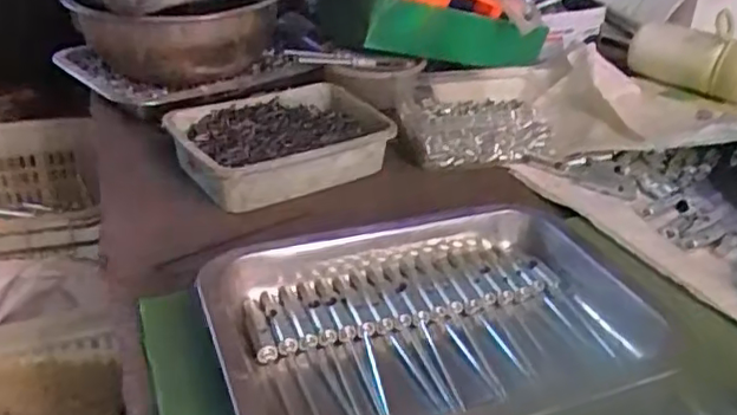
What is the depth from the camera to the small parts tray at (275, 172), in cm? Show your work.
Edges: (180, 168), (397, 127)
True size across the view ≈ 19.9 cm
Apparent size = √((397 − 180)² + (168 − 127)²) = 221 px
Focal length ≈ 710 px
Distance from the camera = focal length × true size / apparent size = 710 × 19.9 / 221 = 63.9 cm
